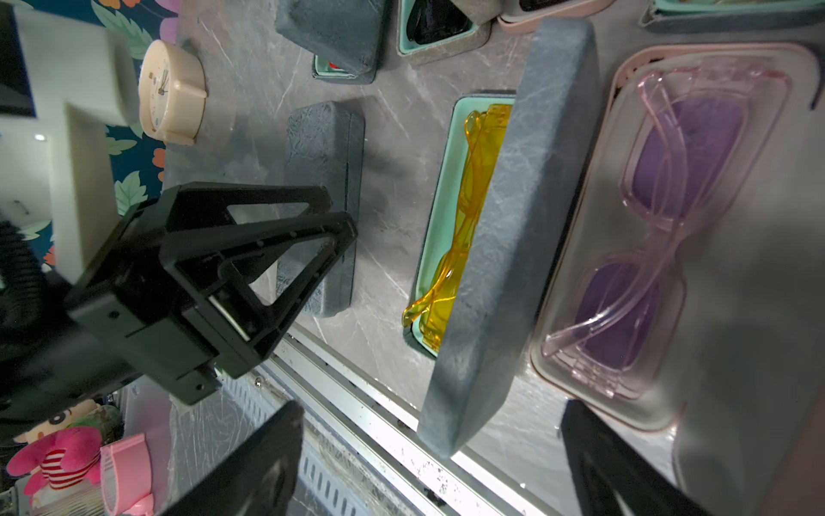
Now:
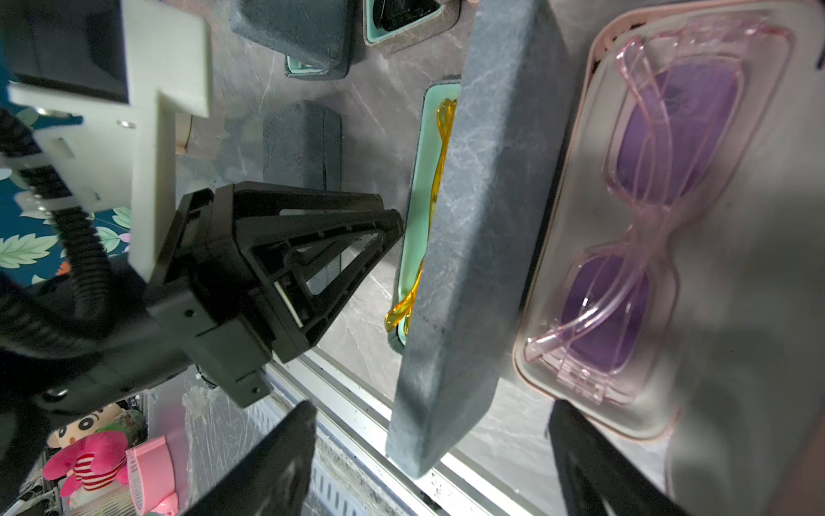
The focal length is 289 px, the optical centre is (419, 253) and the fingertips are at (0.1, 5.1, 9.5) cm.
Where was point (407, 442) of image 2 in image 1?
[442, 421]
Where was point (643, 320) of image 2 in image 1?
[652, 323]
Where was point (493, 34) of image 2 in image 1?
[549, 57]
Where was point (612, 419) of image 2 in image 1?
[621, 413]
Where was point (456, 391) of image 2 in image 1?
[487, 376]
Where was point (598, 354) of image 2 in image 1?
[610, 353]
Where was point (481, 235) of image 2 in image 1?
[526, 231]
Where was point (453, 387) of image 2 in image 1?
[486, 372]
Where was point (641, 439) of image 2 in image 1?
[648, 431]
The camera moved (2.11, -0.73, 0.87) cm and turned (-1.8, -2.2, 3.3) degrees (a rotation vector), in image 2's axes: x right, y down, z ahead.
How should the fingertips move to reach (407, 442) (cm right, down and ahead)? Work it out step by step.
Same point in image 1: (442, 421)
Lens distortion: small
Without the rotation = (442, 421) rotated by (1.8, 2.2, -3.3) degrees = (462, 408)
Disparity in x = 462 - 407 = 55 px
Pixels from centre = 462 - 419 = 43 px
Depth = (focal length · move right - pixels from centre · move ahead) / disparity = (289 · 2.11 - 43 · 0.87) / 55 = (609.79 - 37.41) / 55 = 572.38 / 55 = 10.4 cm
Right of the camera ≈ -0.5 cm
Down from the camera ≈ 6.4 cm
From the fingertips = (right, down, depth) - fingertips = (-0.5, 6.4, 10.4) - (0.1, 5.1, 9.5) = (-0.6, 1.3, 0.9) cm
Between the fingers? maybe
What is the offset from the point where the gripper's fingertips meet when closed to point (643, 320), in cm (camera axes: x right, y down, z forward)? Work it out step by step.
Same point in image 1: (652, 323)
Lens distortion: small
Without the rotation = (652, 323) rotated by (1.8, 2.2, -3.3) degrees = (673, 301)
Disparity in x = 673 - 643 = 30 px
Pixels from centre = 673 - 419 = 254 px
Depth = (focal length · move right - pixels from centre · move ahead) / disparity = (289 · 2.11 - 254 · 0.87) / 30 = (609.79 - 220.98) / 30 = 388.81 / 30 = 13.0 cm
Right of the camera ≈ 10.1 cm
Down from the camera ≈ 2.8 cm
From the fingertips = (right, down, depth) - fingertips = (10.1, 2.8, 13.0) - (0.1, 5.1, 9.5) = (10.0, -2.3, 3.5) cm
Between the fingers? no
